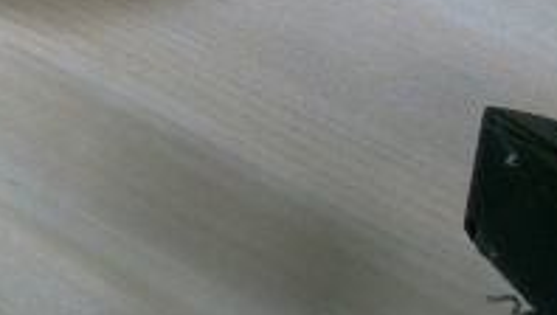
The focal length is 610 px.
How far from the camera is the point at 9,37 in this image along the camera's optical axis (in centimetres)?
13.1

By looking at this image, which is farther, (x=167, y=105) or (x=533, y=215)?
(x=167, y=105)

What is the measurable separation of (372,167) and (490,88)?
0.03 meters

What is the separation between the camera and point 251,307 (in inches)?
5.27

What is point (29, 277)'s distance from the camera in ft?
0.42

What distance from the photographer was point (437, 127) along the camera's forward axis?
0.14 m

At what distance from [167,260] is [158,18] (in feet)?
0.18

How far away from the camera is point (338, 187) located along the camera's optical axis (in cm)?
13.7

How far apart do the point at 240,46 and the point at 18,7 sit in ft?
0.17

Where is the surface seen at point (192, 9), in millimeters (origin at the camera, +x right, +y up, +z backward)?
(-19, 33, -135)

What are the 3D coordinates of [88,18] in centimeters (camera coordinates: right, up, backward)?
(-4.3, 3.2, -13.3)

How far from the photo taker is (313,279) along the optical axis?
0.444ft

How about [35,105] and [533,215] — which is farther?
[35,105]

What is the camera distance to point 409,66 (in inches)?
5.50

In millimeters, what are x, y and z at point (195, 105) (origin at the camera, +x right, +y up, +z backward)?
(-19, 12, -135)

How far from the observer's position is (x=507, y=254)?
0.09 meters

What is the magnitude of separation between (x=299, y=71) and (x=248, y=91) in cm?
1.2

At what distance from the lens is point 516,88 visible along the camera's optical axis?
14.1cm

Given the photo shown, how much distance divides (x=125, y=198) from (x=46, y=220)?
0.02 metres

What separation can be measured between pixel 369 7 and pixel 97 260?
82 mm

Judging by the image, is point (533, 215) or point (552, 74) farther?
point (552, 74)
